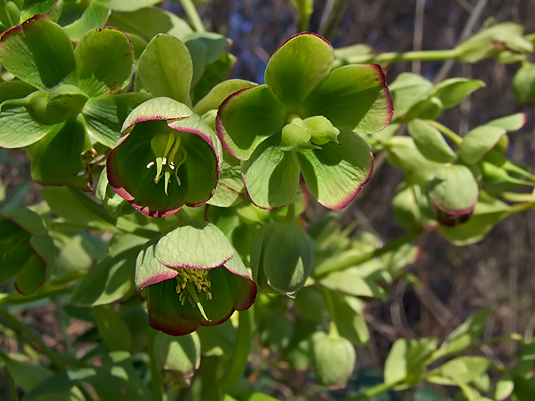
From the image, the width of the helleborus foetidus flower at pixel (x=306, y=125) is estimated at 0.032 m.
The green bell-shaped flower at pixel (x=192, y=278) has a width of 0.021 m.
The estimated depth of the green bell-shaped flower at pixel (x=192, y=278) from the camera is 0.141 m.
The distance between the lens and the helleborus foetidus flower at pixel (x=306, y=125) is 0.142 m.
